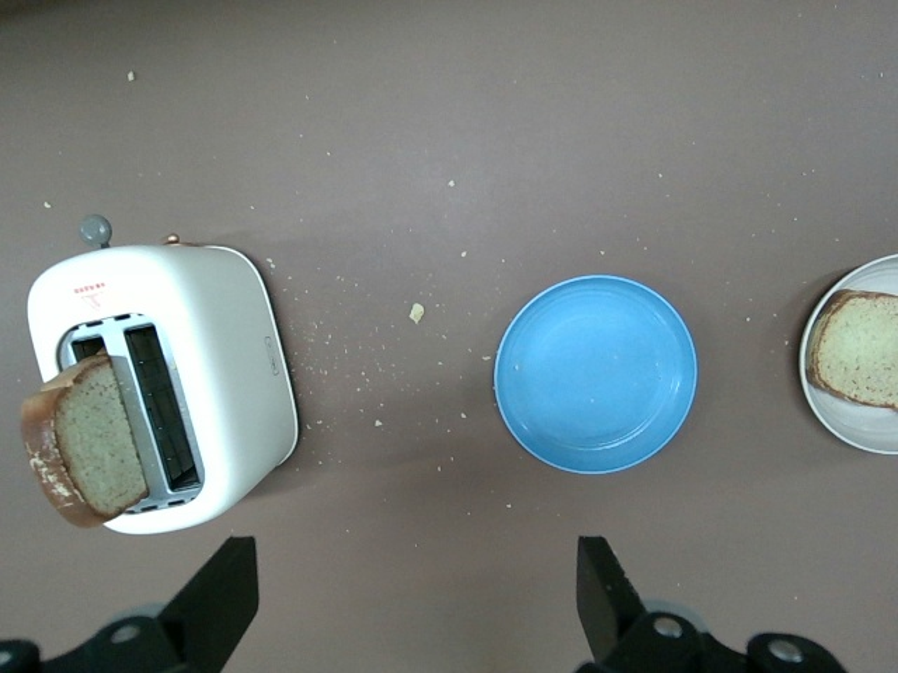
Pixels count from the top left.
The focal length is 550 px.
(1) If arms enter from the left and right edges of the photo and the nearer arm always does the grasp, should the right arm take the toaster?
Solution: No.
(2) Starting at the middle of the photo, does the path to the toaster head towards or away from the right border?
Solution: Away from.
